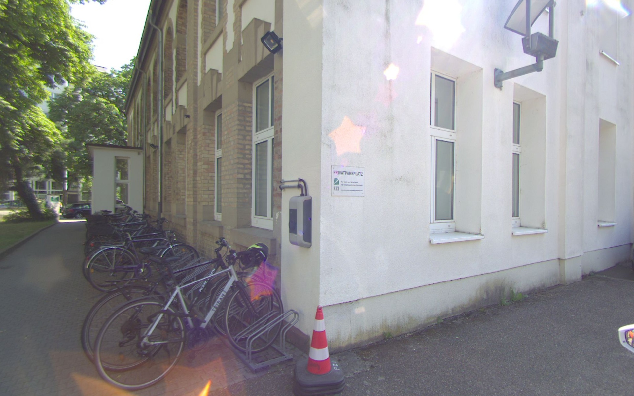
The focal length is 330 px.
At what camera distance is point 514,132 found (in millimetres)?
6015

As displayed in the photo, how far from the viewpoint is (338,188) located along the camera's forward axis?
10.4 feet

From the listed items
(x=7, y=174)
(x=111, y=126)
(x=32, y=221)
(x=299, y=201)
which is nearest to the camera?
(x=299, y=201)

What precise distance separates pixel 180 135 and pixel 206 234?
422cm

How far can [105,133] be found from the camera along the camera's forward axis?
96.7 ft

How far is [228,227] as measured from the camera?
5164mm

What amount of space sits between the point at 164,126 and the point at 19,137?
38.5 ft

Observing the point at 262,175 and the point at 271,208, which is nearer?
the point at 271,208

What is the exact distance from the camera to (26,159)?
786 inches

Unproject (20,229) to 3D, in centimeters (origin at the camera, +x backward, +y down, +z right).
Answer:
(-1357, 116, -1246)

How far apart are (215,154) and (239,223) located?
7.77 ft

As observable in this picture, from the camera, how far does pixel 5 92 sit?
1405 centimetres

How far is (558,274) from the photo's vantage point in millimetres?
6054

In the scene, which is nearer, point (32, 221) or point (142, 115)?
point (142, 115)

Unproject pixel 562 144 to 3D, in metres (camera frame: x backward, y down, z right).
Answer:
(-5.97, -0.99, 4.46)

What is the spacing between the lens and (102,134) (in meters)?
29.7

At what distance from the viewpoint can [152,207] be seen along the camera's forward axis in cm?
1329

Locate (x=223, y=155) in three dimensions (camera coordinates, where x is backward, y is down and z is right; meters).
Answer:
(-5.57, -0.73, -1.65)

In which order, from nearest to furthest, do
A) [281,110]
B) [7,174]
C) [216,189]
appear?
[281,110] < [216,189] < [7,174]

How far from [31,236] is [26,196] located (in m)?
9.82

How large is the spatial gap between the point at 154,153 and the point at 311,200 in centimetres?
1046

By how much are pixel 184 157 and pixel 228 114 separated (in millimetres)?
2945

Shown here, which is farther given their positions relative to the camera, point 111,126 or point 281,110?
point 111,126
